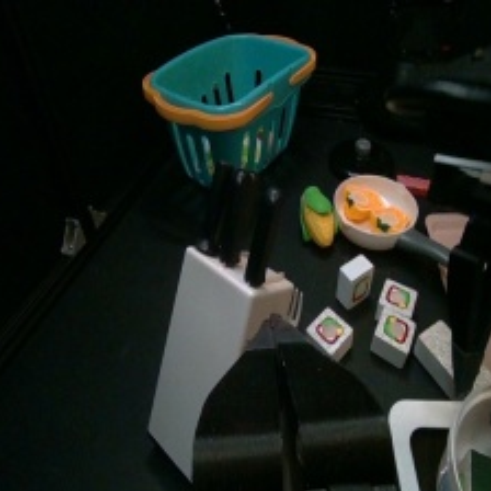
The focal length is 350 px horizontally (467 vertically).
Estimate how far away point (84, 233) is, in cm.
44.7
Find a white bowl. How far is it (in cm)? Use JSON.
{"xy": [395, 193], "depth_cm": 45.9}
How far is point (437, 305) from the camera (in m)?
0.383
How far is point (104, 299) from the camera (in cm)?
40.1
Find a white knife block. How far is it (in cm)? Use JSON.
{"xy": [218, 312], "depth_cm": 24.1}
